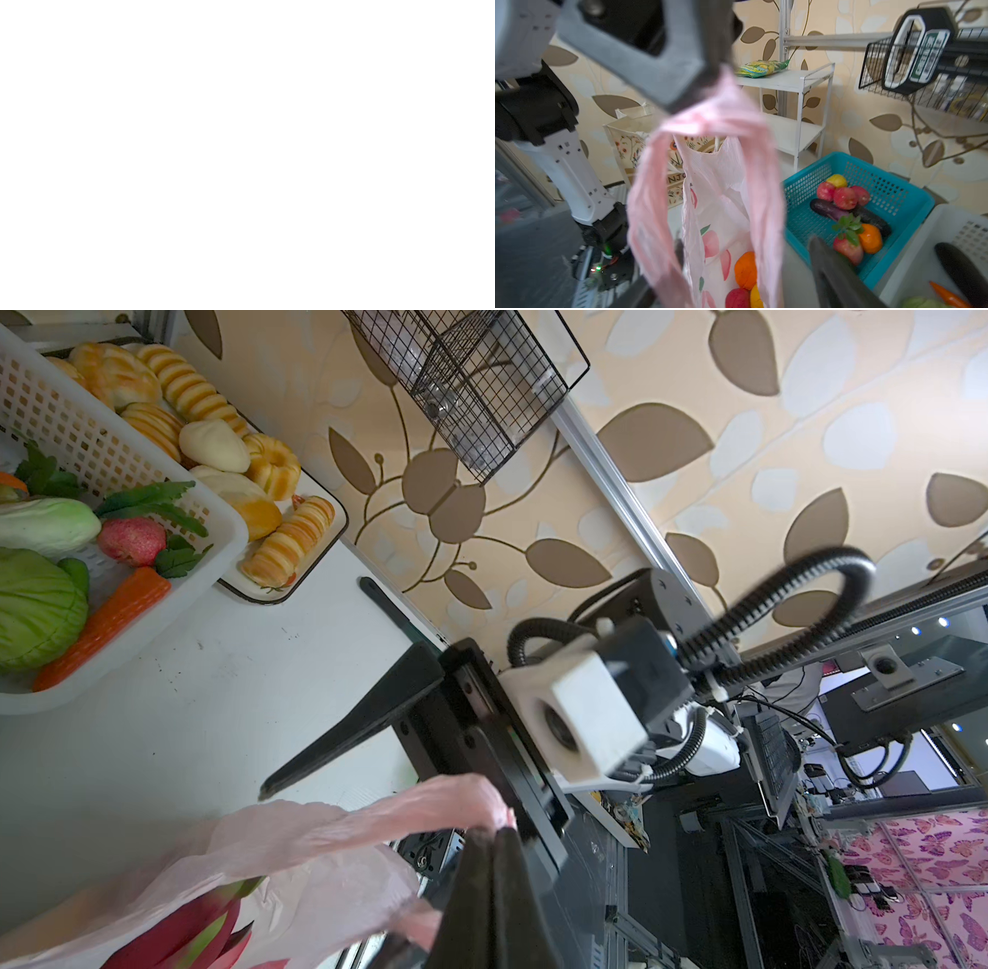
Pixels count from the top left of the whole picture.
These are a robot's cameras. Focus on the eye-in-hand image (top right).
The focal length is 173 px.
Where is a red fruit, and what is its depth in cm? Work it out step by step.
Location: (736, 297)
Edge pixels: (725, 297), (749, 297)
Span in the image = 749 - 725 = 24 px
Real span ≈ 4.6 cm
Distance from the camera = focal length * real span / span in the image = 173 * 4.6 / 24 = 33.2 cm
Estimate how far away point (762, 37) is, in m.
0.74
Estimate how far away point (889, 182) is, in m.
0.48
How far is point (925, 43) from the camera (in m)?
0.28
